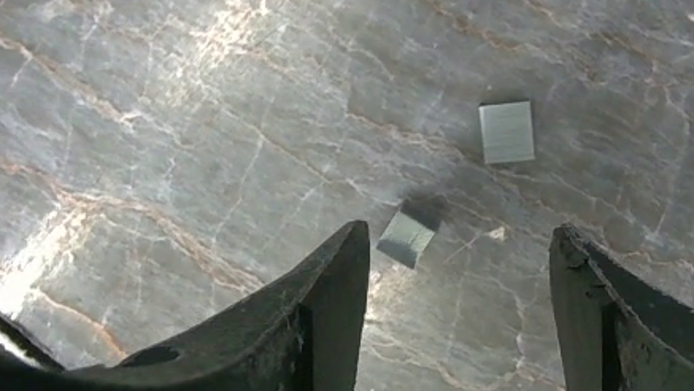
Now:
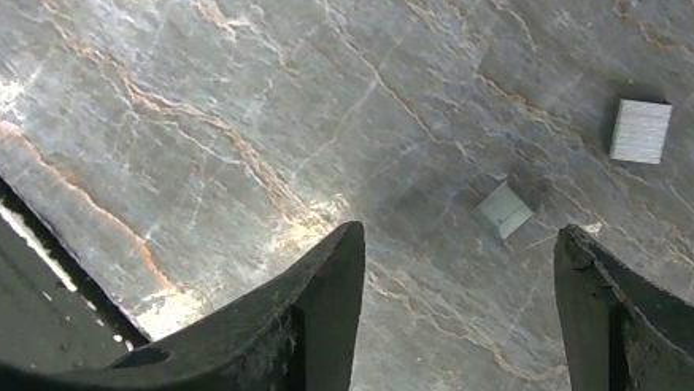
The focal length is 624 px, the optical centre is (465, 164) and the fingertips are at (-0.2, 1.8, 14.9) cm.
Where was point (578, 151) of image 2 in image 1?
[460, 163]
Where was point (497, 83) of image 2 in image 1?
[368, 117]
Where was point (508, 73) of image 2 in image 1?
[376, 106]
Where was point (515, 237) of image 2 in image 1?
[426, 257]
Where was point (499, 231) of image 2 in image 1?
[410, 254]
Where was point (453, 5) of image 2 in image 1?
[309, 57]
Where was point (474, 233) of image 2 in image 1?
[387, 261]
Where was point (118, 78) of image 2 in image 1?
[45, 186]
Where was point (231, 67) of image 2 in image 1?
[136, 155]
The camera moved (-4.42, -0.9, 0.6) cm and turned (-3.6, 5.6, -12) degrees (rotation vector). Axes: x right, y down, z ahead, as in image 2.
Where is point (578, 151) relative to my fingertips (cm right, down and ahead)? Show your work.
Same point in image 1: (460, 163)
Lens distortion: small
Without the rotation = (460, 163) rotated by (3.6, -5.6, 12) degrees = (404, 116)
Parallax in x = 404 - 578 = -174 px
Pixels from centre = 404 - 465 = -61 px
Depth = (focal length * move right - pixels from centre * move ahead) / parallax = (624 * (-4.42) - (-61) * 0.6) / (-174) = (-2758.08 - (-36.6)) / (-174) = -2721.48 / (-174) = 15.6 cm
Right of the camera = (x - centre x) * depth / focal length = (578 - 465) * 15.6 / 624 = 2.8 cm
Down from the camera = (y - centre y) * depth / focal length = (151 - 164) * 15.6 / 624 = -0.3 cm
From the fingertips = (right, down, depth) - fingertips = (2.8, -0.3, 15.6) - (-0.2, 1.8, 14.9) = (3.0, -2.1, 0.7) cm
Between the fingers? no
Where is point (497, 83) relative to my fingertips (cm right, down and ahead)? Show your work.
Same point in image 1: (368, 117)
Lens distortion: small
Without the rotation = (368, 117) rotated by (3.6, -5.6, 12) degrees = (320, 50)
Parallax in x = 320 - 497 = -177 px
Pixels from centre = 320 - 465 = -145 px
Depth = (focal length * move right - pixels from centre * move ahead) / parallax = (624 * (-4.42) - (-145) * 0.6) / (-177) = (-2758.08 - (-87)) / (-177) = -2671.08 / (-177) = 15.1 cm
Right of the camera = (x - centre x) * depth / focal length = (497 - 465) * 15.1 / 624 = 0.8 cm
Down from the camera = (y - centre y) * depth / focal length = (83 - 164) * 15.1 / 624 = -2.0 cm
From the fingertips = (right, down, depth) - fingertips = (0.8, -2.0, 15.1) - (-0.2, 1.8, 14.9) = (1.0, -3.8, 0.2) cm
Between the fingers? no
